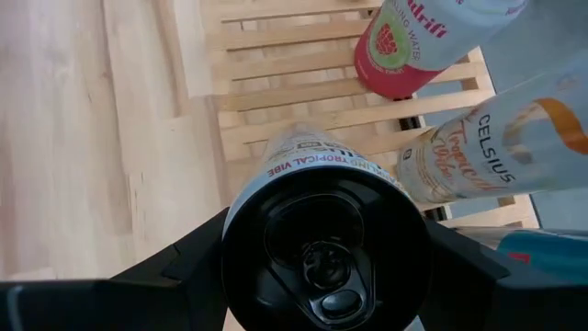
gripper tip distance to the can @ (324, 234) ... 33 mm
